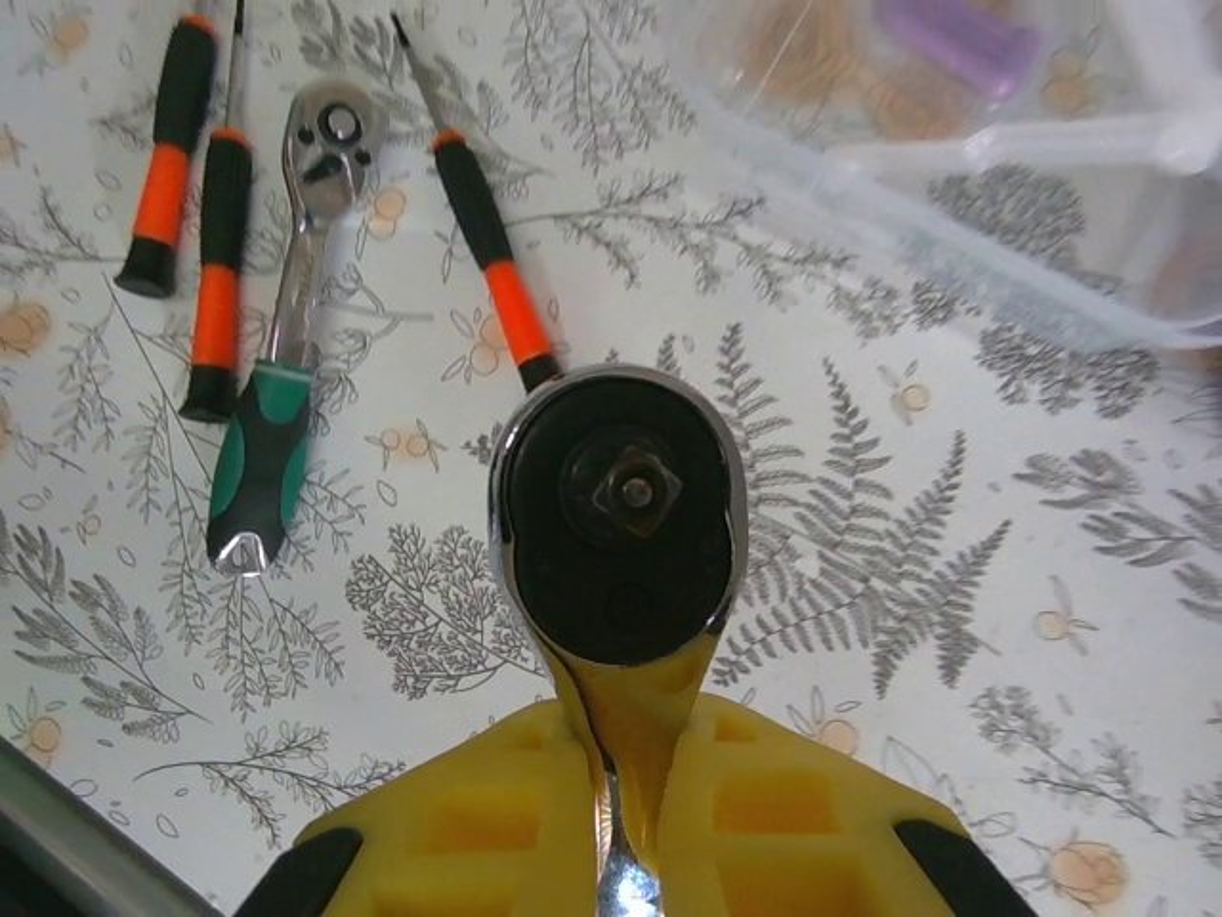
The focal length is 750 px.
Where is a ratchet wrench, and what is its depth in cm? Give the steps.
Location: (337, 125)
Endpoints: (230, 574), (346, 83)
Size in the image = sqrt((346 - 230)^2 + (574 - 83)^2) = 505 px
Real size ≈ 15.4 cm
Distance = focal length * real size / size in the image = 750 * 15.4 / 505 = 22.9 cm
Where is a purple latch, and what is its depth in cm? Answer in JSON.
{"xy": [990, 52], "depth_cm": 21.7}
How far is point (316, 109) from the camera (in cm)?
22.2
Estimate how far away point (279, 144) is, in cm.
24.7
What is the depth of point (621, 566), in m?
0.077
